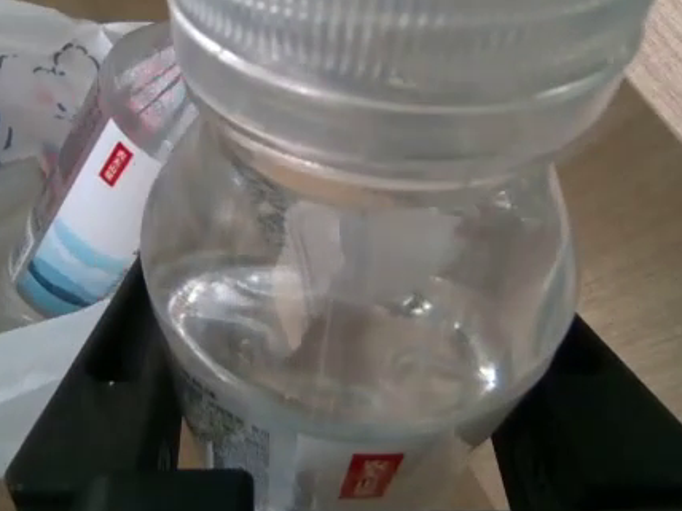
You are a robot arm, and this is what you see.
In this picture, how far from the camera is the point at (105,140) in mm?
~154 mm.
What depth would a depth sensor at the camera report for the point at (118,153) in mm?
~155 mm.
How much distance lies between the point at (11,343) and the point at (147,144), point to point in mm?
~92 mm.
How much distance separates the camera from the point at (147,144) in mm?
~155 mm.
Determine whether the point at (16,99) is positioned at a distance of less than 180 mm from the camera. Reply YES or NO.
NO.
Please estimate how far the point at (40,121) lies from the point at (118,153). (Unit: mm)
~150 mm.
